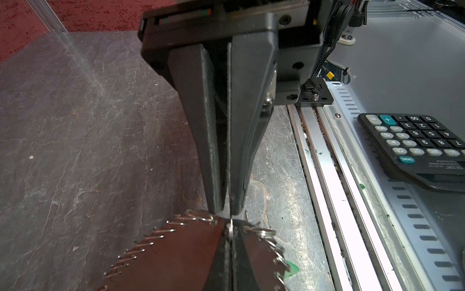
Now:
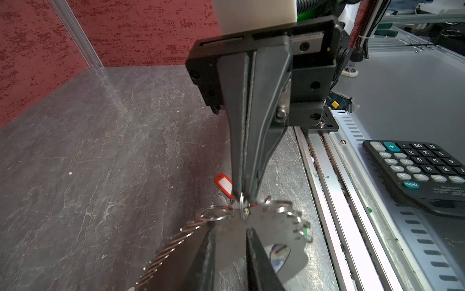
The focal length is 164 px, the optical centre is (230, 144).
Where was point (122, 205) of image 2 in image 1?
[95, 191]
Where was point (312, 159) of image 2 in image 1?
[305, 135]
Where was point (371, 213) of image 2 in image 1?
[364, 190]
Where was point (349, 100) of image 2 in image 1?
[345, 70]
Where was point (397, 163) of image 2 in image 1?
[393, 137]
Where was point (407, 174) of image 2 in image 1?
[403, 148]
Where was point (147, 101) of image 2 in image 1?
[121, 72]
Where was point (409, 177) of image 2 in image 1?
[405, 152]
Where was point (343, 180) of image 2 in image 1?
[336, 157]
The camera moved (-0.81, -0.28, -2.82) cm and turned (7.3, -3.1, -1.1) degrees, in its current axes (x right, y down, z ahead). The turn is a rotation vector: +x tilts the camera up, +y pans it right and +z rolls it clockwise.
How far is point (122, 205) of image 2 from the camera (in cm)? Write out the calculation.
Same point in image 1: (95, 191)
Lens distortion: small
With the camera's turn undone = (95, 191) rotated by (-7.3, 3.1, 1.1) degrees = (103, 209)
Shift in x = 103 − 122 = -19 px
Pixels from centre = 103 − 230 = -127 px
Depth = (focal length × move right − pixels from centre × move ahead) / shift = (164 × (-0.81) − (-127) × (-2.82)) / (-19) = (-132.84 − 358.14) / (-19) = -490.98 / (-19) = 25.8 cm
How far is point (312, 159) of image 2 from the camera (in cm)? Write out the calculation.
Same point in image 1: (305, 135)
Lens distortion: small
With the camera's turn undone = (305, 135) rotated by (-7.3, 3.1, 1.1) degrees = (316, 158)
Shift in x = 316 − 312 = 4 px, too small to triangulate
Depth ≈ 29.7 cm
